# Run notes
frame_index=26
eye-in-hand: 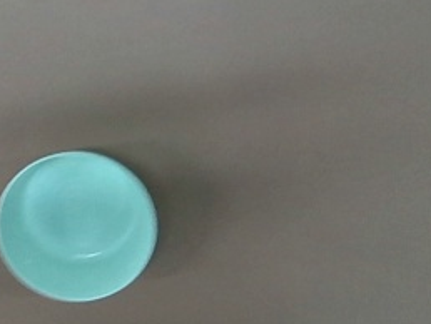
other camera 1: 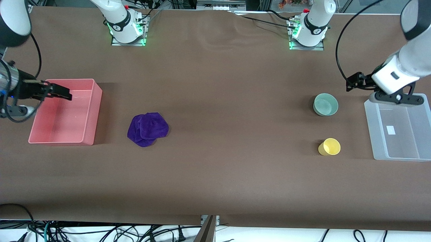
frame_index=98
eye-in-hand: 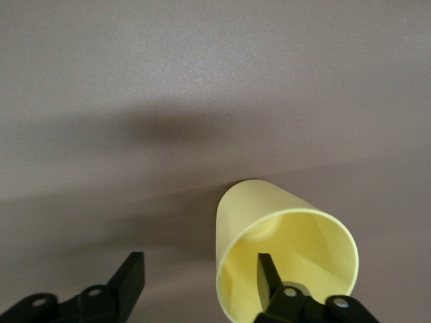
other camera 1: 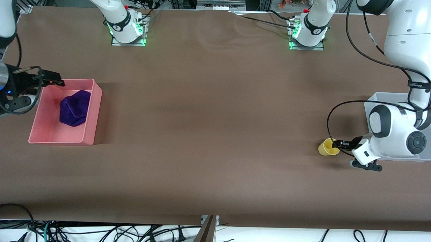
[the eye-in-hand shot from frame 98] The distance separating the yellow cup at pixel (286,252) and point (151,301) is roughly 124mm.
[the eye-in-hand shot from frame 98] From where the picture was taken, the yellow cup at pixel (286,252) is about 194mm away.
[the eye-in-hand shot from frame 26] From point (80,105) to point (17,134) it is 56mm.
